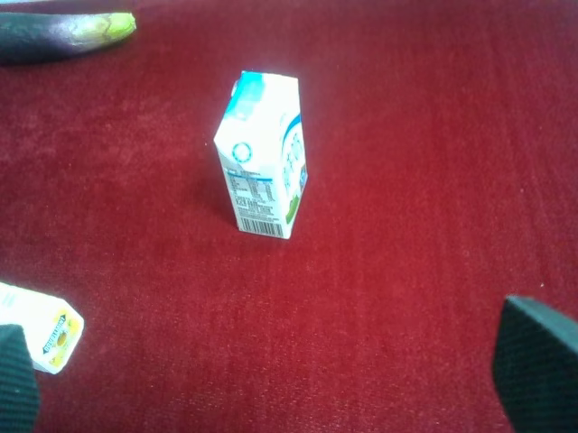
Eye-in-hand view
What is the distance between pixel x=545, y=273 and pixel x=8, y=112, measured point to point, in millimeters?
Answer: ~476 millimeters.
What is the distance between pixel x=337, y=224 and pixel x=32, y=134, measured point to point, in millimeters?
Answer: ~286 millimeters.
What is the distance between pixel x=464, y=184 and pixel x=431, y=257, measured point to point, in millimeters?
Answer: ~74 millimeters.
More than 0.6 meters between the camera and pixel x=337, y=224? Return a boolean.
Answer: False
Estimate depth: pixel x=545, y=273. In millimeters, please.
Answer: ~397 millimeters.
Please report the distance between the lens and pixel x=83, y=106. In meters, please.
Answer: ~0.512 meters.
